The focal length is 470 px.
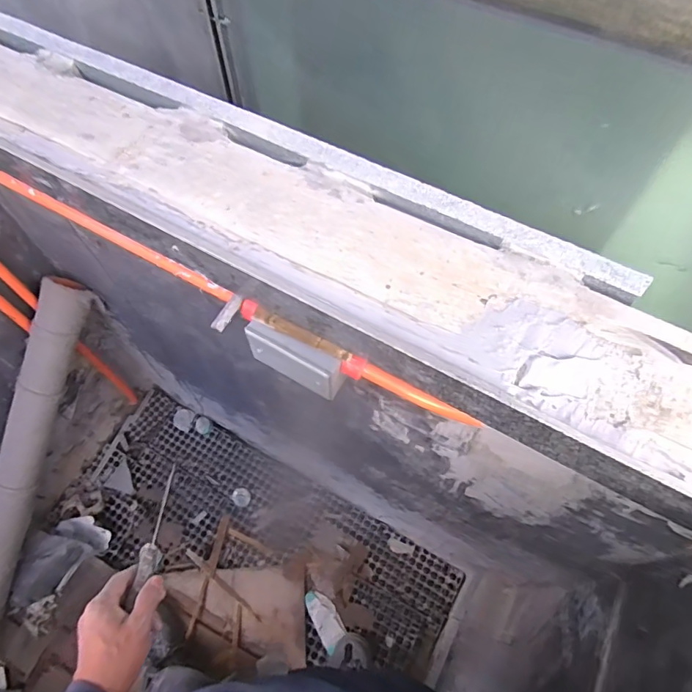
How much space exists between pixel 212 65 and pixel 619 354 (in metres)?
0.89

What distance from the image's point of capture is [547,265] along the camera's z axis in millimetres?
529

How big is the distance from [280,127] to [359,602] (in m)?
1.25

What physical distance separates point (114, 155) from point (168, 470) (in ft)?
3.90

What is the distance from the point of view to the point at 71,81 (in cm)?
70.7

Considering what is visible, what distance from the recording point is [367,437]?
2.622 ft

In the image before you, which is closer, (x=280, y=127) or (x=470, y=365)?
(x=470, y=365)

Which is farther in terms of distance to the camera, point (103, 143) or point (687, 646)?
point (103, 143)

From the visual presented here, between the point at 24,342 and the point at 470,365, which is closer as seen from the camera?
the point at 470,365

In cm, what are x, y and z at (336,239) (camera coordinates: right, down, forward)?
(-1.2, -12.6, 55.7)

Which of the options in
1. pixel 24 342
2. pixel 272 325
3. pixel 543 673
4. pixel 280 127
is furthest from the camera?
pixel 24 342

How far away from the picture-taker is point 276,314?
1.811 ft

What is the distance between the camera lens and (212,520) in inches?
57.74

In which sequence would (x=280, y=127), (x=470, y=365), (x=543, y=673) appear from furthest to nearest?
(x=543, y=673) → (x=280, y=127) → (x=470, y=365)

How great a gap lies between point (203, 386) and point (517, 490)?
0.96 m

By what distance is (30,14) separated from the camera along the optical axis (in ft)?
4.26

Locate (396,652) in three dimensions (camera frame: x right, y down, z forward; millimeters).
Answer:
(136, 834, 1282)

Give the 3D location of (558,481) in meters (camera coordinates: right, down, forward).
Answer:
(0.245, 0.156, 0.542)

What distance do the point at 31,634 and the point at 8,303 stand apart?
953 millimetres

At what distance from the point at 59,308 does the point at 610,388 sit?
106.4 centimetres

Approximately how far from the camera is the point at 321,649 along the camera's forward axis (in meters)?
1.29

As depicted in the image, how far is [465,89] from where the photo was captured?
2.259ft

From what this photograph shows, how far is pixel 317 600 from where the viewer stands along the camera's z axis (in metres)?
1.33
